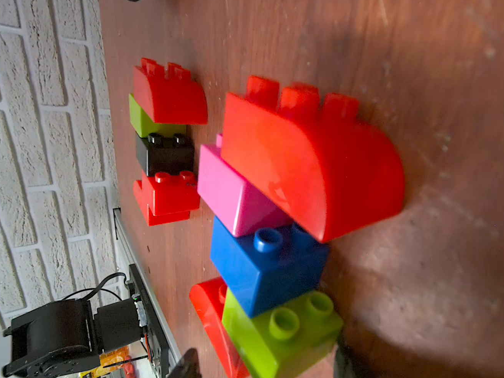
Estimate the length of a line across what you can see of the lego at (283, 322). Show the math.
Real span ≈ 3.7 cm
Opposite edges: (237, 349), (329, 297)
Span in pixels = √((329 - 237)² + (349 - 297)²) = 106 px
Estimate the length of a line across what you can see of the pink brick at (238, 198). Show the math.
Real span ≈ 3.7 cm
Opposite edges: (200, 153), (262, 227)
Span in pixels = √((262 - 200)² + (227 - 153)²) = 97 px
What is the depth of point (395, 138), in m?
0.067
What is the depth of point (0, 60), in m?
0.431
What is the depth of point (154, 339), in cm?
34.0
